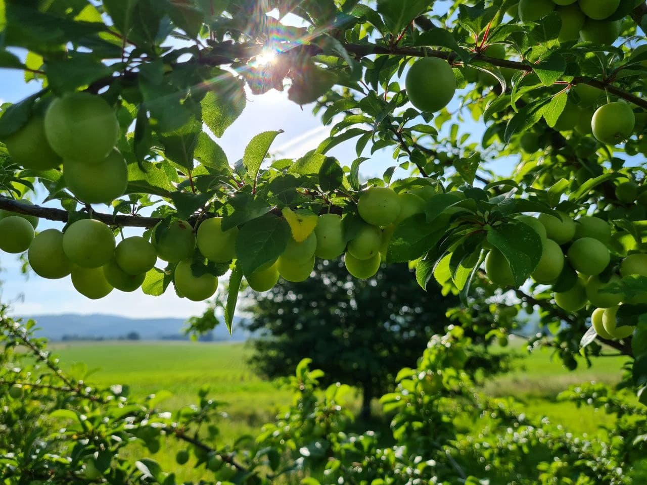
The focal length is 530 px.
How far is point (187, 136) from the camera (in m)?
0.249
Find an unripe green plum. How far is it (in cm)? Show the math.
Pixel: (81, 127)
Opposite edges: (46, 110), (116, 143)
Size in the image = √((116 − 46)² + (143 − 110)²) = 77 px
True size ≈ 3.3 cm
Depth = focal length × true size ÷ size in the image = 530 × 3.3 ÷ 77 = 22.7 cm
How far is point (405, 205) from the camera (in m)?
0.262
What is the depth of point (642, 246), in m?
0.278
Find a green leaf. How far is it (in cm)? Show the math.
Pixel: (233, 295)
Opposite edges: (229, 334), (238, 262)
Size in the image = √((238 − 229)² + (334 − 262)²) = 73 px
True size ≈ 3.5 cm
Depth = focal length × true size ÷ size in the image = 530 × 3.5 ÷ 73 = 25.4 cm
